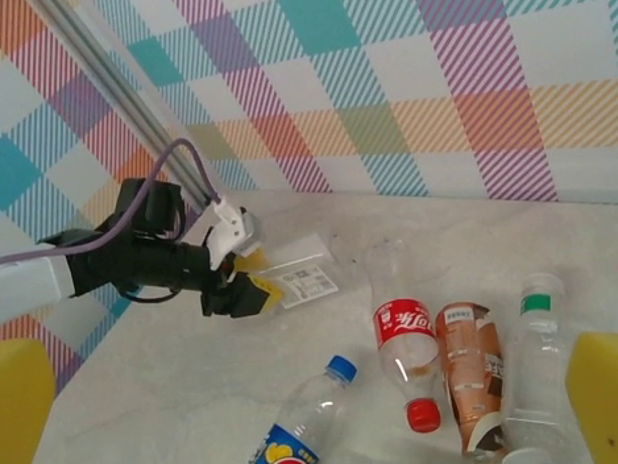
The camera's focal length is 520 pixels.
Question: If this photo were mirrored horizontally, which would appear on the right, the white cap at (530,459) or the blue cap at (339,364)?
Answer: the blue cap

Question: To grab the white cap at (530,459) from the side while staying clear of the red cap at (421,413), approach from its right or left side, camera's view?
Answer: right

